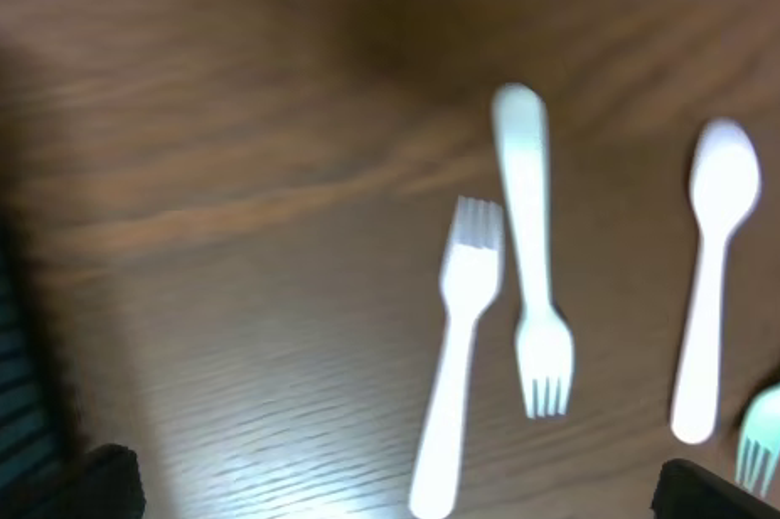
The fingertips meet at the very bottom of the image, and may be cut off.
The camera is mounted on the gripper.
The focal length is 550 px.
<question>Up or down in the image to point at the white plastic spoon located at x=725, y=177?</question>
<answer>Up</answer>
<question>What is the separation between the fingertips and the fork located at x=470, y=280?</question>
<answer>0.175 metres</answer>
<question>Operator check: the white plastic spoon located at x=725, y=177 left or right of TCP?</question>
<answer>Right</answer>
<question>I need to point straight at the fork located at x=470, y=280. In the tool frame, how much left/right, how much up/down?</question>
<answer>0.036 metres right, 0.031 metres down</answer>
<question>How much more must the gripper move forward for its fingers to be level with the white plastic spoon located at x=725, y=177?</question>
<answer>0.191 metres</answer>
